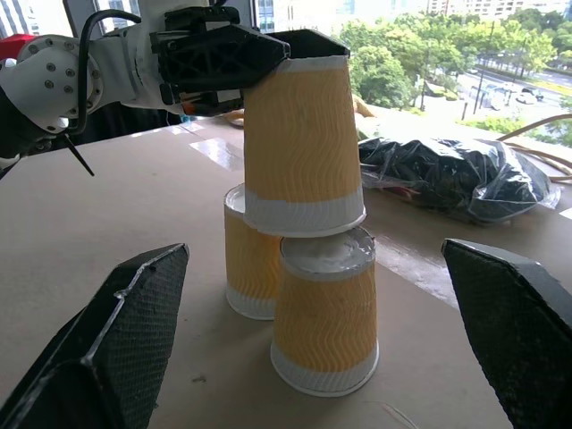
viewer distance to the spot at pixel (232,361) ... 22.2 cm.
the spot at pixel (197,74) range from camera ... 17.8 cm.
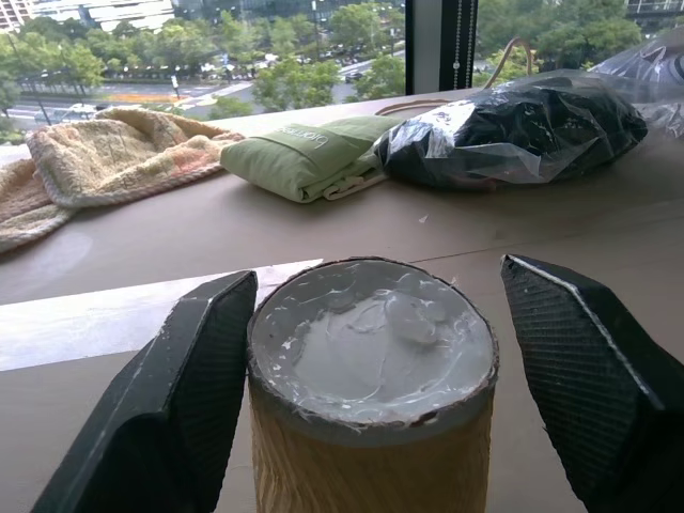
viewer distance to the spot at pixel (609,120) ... 31.1 cm.
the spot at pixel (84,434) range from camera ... 5.7 cm.
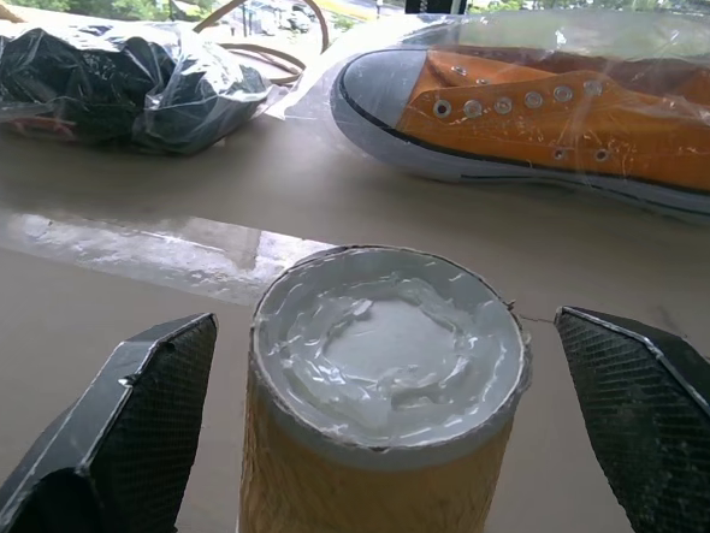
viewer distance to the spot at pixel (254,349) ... 8.1 cm.
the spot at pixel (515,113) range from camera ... 28.0 cm.
